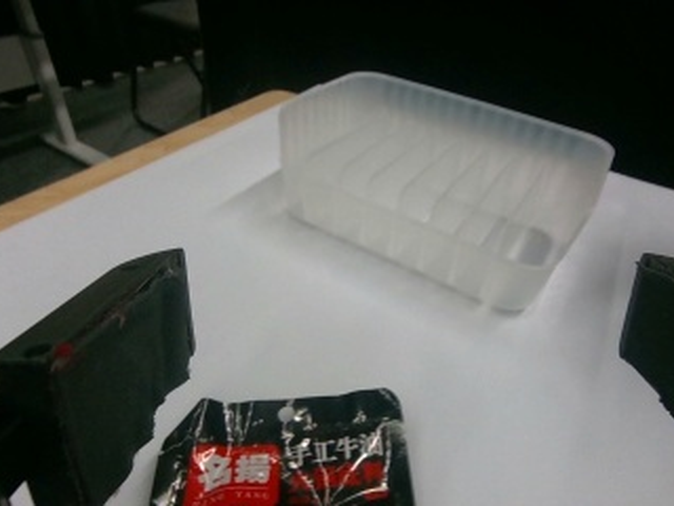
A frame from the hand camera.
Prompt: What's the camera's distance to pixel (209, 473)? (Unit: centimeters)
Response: around 21.2 cm

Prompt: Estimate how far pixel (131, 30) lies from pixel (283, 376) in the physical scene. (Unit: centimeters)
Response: around 251.4 cm

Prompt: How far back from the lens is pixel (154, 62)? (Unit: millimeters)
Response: around 2449 mm

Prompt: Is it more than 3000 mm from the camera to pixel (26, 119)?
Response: no

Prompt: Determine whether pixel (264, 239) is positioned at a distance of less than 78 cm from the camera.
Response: yes

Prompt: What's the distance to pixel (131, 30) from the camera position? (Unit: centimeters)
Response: around 228.4 cm

